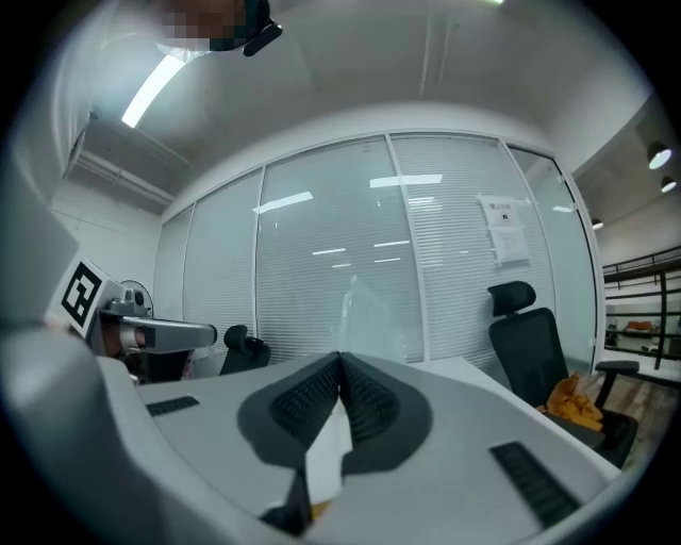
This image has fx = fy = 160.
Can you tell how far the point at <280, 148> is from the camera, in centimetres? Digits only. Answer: 121.3
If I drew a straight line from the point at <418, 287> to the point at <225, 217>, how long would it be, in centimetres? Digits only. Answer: 162.2
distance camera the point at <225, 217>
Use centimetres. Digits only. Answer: 121.0
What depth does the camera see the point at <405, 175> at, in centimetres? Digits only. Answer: 95.4
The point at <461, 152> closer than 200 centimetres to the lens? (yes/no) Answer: Yes.
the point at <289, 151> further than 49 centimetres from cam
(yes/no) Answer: Yes.
